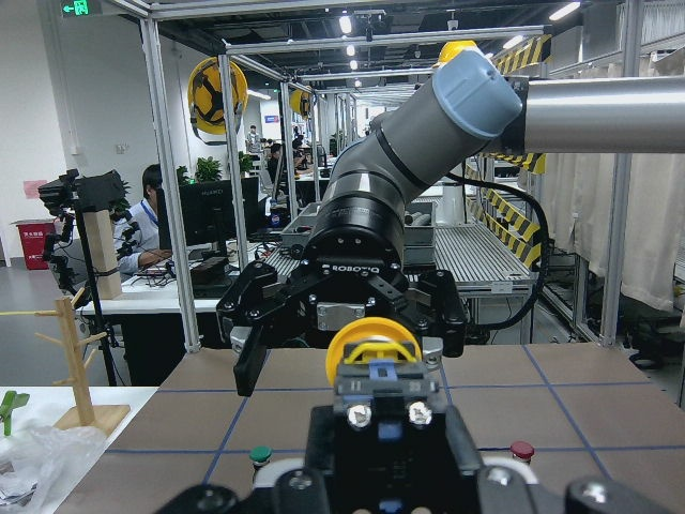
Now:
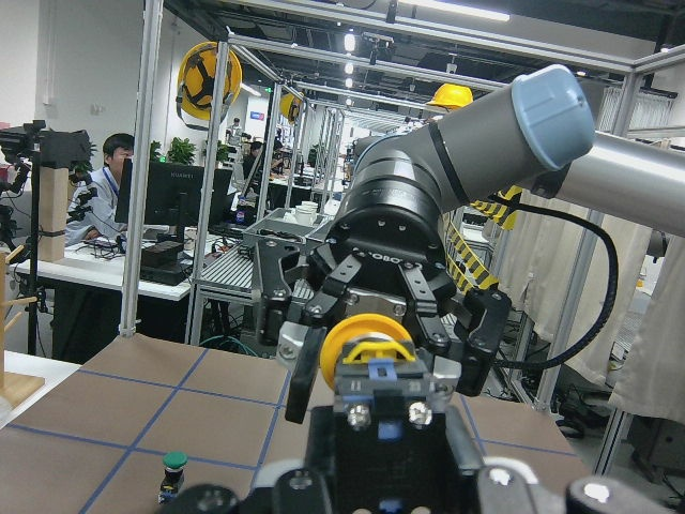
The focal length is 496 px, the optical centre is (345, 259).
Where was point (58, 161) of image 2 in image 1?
[97, 204]
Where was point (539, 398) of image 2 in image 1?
[604, 335]
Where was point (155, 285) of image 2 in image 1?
[210, 300]
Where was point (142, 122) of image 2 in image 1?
[164, 151]
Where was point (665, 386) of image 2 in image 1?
out of view
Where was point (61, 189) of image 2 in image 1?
[105, 229]
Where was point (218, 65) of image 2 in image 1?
[223, 79]
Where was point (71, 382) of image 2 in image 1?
[153, 403]
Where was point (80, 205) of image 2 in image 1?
[126, 241]
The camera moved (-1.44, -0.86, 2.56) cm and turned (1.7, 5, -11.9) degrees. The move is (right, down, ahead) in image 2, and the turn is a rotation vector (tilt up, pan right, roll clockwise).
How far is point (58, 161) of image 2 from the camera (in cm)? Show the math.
Match in image 1: (97, 204)
Lens distortion: small
Corrected for the turn = (97, 204) rotated by (-1.7, -5, 11.9) degrees = (58, 160)
Disparity in y = 160 - 161 = -1 px, too small to triangulate
Depth ≈ 196.7 cm
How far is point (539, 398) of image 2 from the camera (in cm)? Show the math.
Match in image 1: (604, 335)
Lens distortion: small
Corrected for the turn = (604, 335) rotated by (-1.7, -5, 11.9) degrees = (531, 393)
Disparity in x = 531 - 539 = -8 px, too small to triangulate
Depth ≈ 138.5 cm
